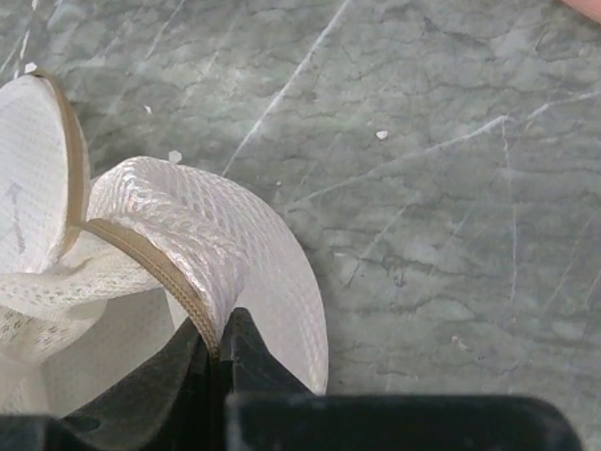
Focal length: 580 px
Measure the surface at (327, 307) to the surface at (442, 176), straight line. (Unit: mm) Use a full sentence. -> Measured point to point, the surface at (327, 307) and the surface at (442, 176) are 70 millimeters apart.
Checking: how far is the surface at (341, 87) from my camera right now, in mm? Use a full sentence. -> The distance between the lens and the surface at (341, 87) is 251 millimeters.
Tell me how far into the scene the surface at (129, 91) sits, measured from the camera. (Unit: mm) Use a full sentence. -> The distance from the camera to the surface at (129, 91) is 287 millimeters.
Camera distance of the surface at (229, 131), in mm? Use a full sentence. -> The range from the camera to the surface at (229, 131) is 266 millimeters.
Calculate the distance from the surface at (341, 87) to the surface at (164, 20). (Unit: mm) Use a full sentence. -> The distance separating the surface at (341, 87) and the surface at (164, 20) is roughly 101 millimeters.
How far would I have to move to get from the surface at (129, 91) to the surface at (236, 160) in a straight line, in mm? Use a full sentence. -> The direct distance between the surface at (129, 91) and the surface at (236, 160) works out to 72 millimeters.
